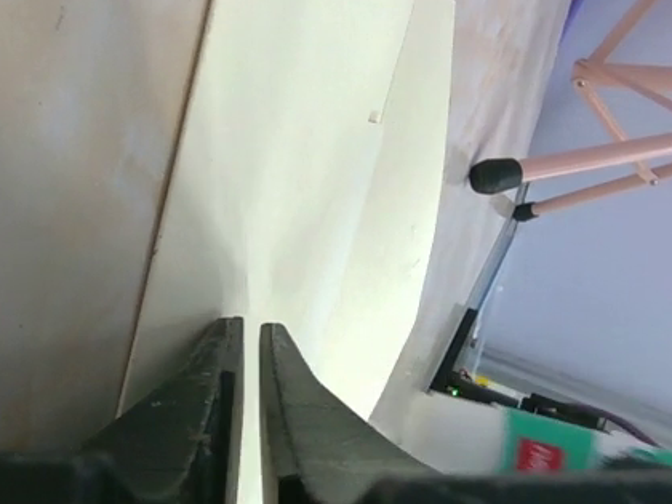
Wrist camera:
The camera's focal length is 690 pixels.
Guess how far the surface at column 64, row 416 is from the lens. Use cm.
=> The surface at column 64, row 416 sits about 10.8 cm away.
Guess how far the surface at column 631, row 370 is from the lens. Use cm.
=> The surface at column 631, row 370 sits about 90.6 cm away.
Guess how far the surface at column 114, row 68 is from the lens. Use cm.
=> The surface at column 114, row 68 sits about 9.2 cm away.
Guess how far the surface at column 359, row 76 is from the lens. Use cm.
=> The surface at column 359, row 76 sits about 18.2 cm away.
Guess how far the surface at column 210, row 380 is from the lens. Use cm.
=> The surface at column 210, row 380 sits about 10.5 cm away.
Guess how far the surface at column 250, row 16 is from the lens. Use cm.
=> The surface at column 250, row 16 sits about 12.1 cm away.
